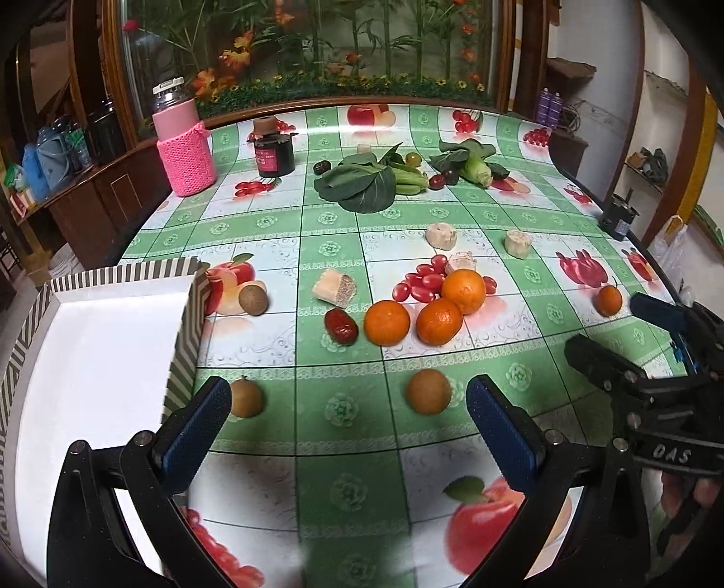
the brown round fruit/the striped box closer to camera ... the brown round fruit
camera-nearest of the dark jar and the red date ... the red date
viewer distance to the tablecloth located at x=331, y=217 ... 29.1 centimeters
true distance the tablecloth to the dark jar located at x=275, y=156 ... 15.2 centimeters
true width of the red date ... 1.9 centimeters
